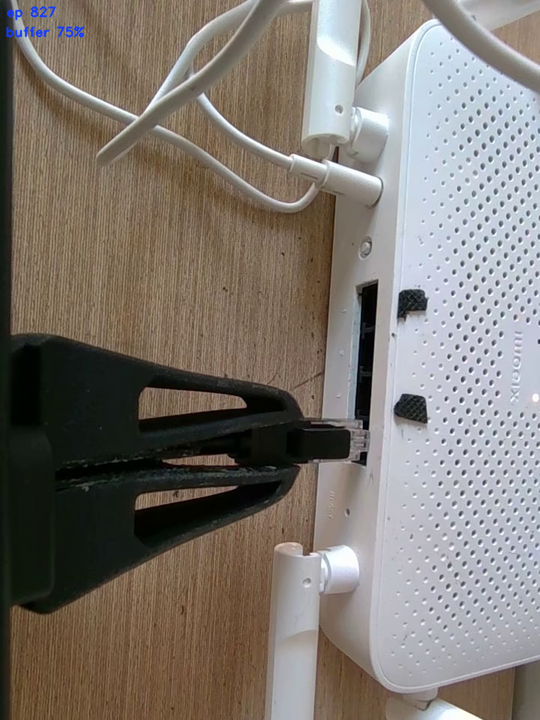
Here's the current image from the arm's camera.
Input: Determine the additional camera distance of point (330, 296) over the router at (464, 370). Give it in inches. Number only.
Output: 0.9
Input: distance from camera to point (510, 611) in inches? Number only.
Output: 5.7
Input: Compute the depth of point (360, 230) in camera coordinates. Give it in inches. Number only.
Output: 6.0
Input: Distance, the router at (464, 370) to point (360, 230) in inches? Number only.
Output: 2.1
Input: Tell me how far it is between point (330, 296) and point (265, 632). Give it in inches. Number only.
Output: 4.4
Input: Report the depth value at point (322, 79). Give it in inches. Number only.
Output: 5.5
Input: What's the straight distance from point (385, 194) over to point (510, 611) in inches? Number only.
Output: 5.2
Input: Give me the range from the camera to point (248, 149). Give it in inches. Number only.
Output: 5.6
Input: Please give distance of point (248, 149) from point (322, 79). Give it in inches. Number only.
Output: 1.1
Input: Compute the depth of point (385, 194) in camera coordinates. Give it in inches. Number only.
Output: 5.7
